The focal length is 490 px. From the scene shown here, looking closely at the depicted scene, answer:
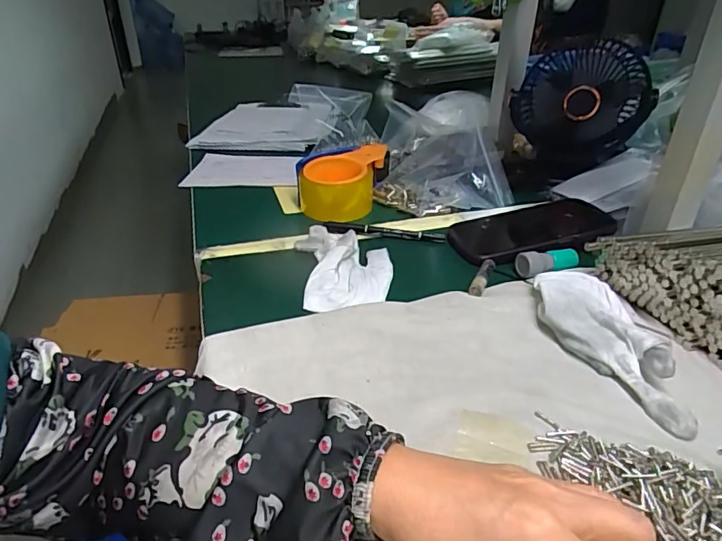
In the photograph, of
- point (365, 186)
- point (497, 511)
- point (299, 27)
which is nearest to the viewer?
point (497, 511)

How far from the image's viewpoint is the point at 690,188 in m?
0.455

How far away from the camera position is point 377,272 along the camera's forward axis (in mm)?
484

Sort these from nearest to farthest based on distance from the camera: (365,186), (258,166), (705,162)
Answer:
(705,162)
(365,186)
(258,166)

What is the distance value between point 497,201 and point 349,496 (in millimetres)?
479

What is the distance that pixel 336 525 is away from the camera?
0.224 metres

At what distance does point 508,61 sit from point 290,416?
1.995 feet

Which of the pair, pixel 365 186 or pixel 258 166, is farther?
pixel 258 166

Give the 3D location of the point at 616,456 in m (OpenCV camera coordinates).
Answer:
(0.157, 0.114, 0.308)

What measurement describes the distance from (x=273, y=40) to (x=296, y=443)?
7.105 feet

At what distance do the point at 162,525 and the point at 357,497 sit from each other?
0.360 feet

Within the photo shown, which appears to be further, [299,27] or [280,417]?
[299,27]

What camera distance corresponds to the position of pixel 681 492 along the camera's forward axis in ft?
0.907

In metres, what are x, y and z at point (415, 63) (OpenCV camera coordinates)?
(0.136, -0.526, 1.251)

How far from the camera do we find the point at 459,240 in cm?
54.5

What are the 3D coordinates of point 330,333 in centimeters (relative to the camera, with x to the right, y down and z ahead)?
(-2.6, 5.2, 40.7)

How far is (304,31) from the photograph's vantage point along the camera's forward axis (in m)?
1.926

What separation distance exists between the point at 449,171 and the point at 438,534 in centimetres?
47.0

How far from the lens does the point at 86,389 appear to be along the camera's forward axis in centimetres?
26.6

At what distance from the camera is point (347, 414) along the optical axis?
257mm

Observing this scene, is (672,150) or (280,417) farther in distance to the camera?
(672,150)

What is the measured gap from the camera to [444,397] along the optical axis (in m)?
0.353

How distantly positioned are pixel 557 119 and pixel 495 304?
354 millimetres
